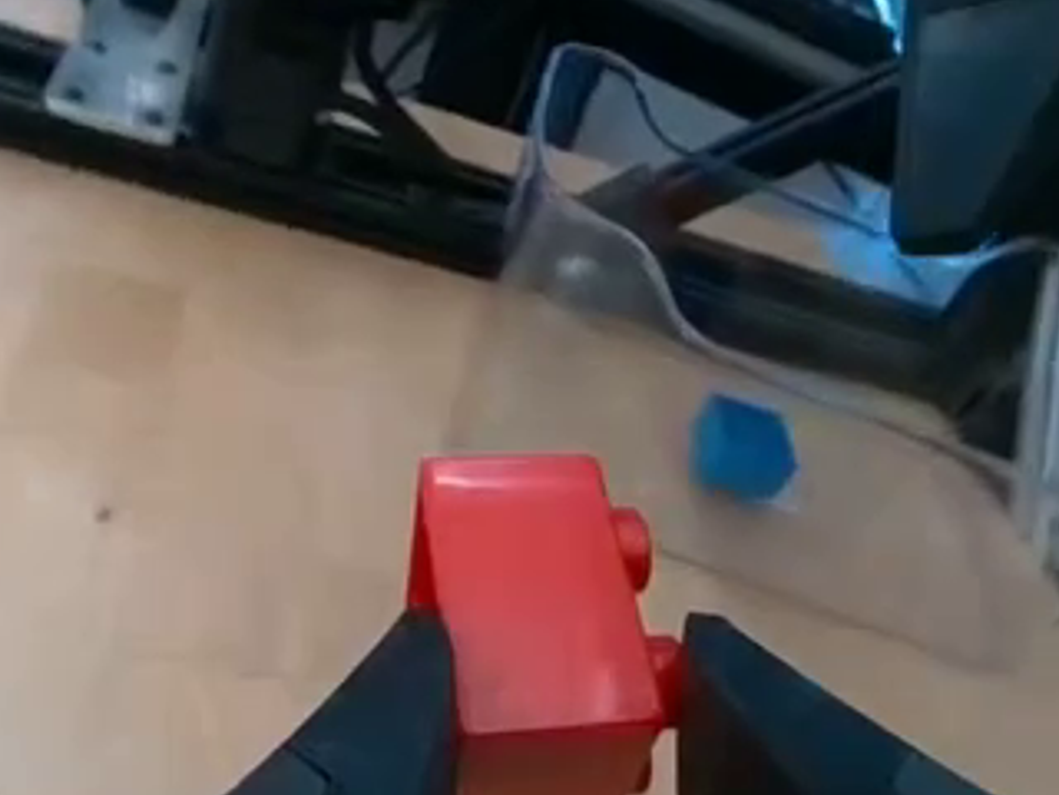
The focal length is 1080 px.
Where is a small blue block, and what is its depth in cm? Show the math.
Pixel: (739, 432)
Endpoints: (692, 432), (795, 467)
Size in the image = sqrt((795 - 692)**2 + (467 - 432)**2) = 109 px
True size ~ 4.2 cm
Distance = focal length * true size / size in the image = 1080 * 4.2 / 109 = 41.6 cm
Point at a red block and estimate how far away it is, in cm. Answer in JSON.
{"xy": [534, 554], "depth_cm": 10.6}
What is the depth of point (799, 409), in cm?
49.6
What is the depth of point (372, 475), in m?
0.353
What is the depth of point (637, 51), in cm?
76.0
